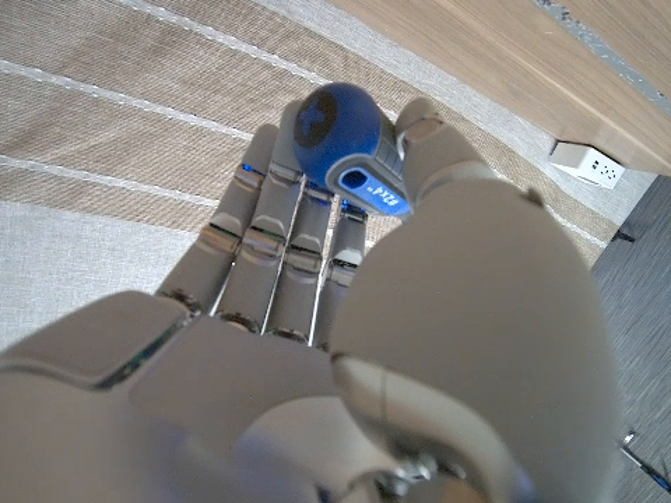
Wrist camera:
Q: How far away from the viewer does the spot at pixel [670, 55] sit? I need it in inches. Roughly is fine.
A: 12 inches
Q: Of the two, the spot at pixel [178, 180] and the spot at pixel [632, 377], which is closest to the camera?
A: the spot at pixel [178, 180]
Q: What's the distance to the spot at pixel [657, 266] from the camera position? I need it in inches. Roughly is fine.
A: 59 inches
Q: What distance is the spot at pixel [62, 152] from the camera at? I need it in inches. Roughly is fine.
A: 16 inches
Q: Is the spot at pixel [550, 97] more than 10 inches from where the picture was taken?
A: yep
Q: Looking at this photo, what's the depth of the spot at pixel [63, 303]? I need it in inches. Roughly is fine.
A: 19 inches
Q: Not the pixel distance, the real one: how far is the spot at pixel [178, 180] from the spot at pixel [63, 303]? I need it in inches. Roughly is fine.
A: 11 inches
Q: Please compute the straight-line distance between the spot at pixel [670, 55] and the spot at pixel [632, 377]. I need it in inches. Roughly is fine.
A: 69 inches
